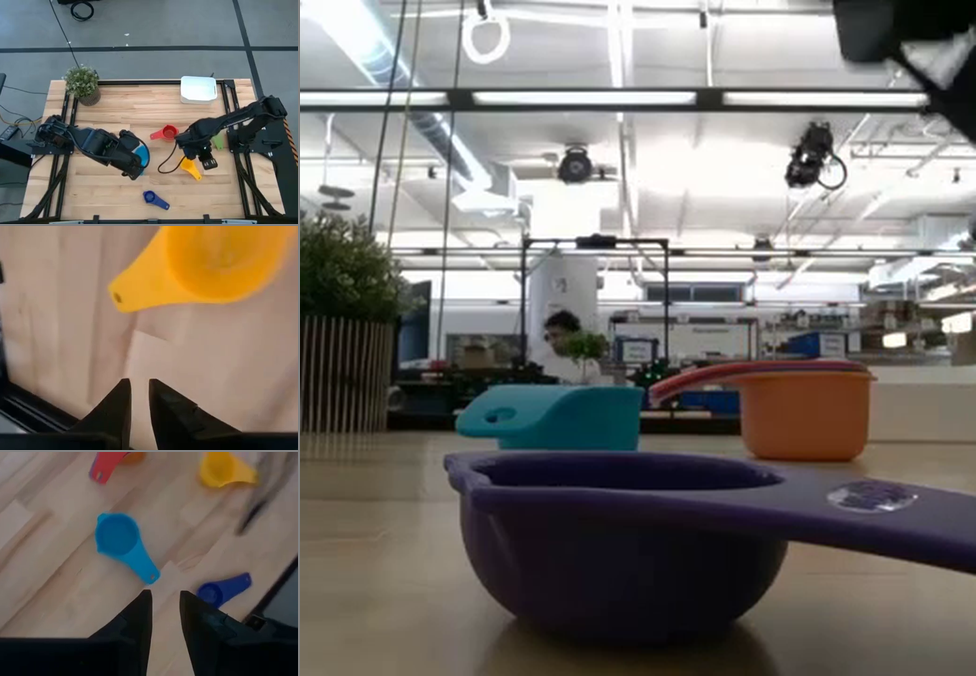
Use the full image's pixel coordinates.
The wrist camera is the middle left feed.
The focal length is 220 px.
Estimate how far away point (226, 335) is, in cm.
17.4
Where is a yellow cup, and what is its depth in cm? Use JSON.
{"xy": [211, 266], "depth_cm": 14.4}
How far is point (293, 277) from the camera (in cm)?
14.0
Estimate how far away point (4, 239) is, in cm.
23.8
